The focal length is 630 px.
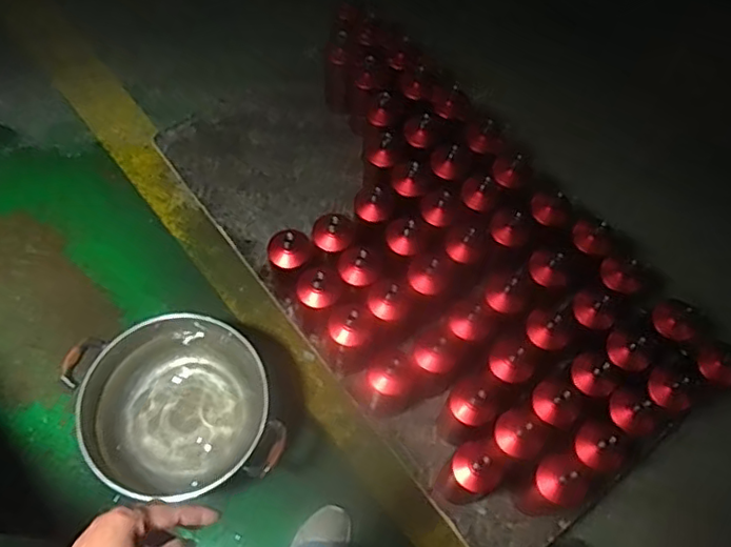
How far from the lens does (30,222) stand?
149.1 cm

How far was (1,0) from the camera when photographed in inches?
58.07

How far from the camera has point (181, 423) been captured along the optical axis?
1.204 m

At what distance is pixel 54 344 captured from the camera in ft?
4.464

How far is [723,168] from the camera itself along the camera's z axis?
137.3 centimetres

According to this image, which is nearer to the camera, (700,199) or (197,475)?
(197,475)

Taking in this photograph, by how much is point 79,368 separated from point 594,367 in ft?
3.012

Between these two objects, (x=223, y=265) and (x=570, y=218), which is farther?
(x=223, y=265)

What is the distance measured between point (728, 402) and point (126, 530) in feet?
3.777

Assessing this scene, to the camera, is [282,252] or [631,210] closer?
[282,252]

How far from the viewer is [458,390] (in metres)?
1.082

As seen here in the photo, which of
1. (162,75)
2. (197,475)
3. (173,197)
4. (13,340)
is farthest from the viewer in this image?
(162,75)

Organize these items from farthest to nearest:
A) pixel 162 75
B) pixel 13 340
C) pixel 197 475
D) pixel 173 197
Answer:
pixel 162 75
pixel 173 197
pixel 13 340
pixel 197 475

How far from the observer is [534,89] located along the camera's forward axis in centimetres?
160.8

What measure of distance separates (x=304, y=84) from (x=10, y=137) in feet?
2.404

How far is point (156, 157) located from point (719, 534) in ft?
4.824

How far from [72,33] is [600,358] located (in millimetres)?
1436

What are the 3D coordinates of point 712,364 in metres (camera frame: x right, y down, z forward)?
(0.605, 0.159, 1.098)

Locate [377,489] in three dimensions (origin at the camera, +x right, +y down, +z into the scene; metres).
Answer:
(0.024, 0.433, 1.260)

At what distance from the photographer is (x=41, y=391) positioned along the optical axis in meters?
1.314

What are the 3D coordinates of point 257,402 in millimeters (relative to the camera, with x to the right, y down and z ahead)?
(-210, 251, 1229)

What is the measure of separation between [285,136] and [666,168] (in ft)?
2.920

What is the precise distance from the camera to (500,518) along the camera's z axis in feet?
3.690
